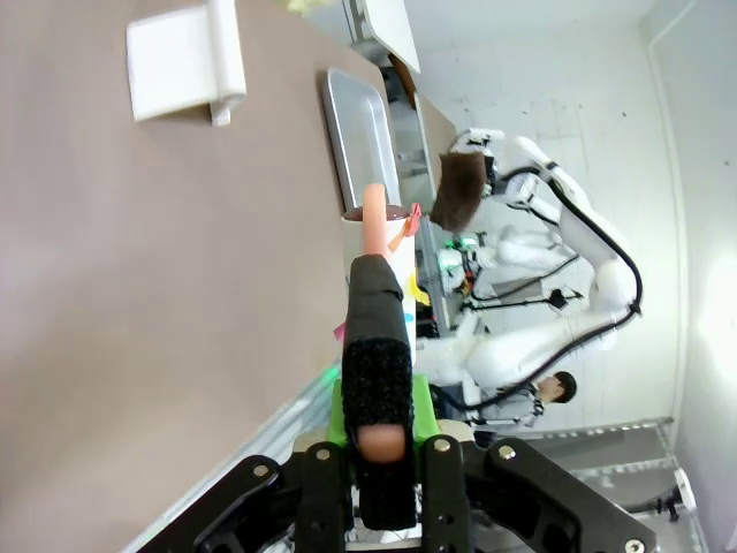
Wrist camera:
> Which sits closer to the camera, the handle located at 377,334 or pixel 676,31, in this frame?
I'd say the handle located at 377,334.
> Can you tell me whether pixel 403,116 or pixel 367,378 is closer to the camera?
Pixel 367,378, by the look of it.
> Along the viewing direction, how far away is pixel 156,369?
Somewhere near 34.0 cm.
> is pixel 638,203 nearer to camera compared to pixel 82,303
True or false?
False.
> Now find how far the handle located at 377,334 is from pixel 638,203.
Close to 433.2 cm.
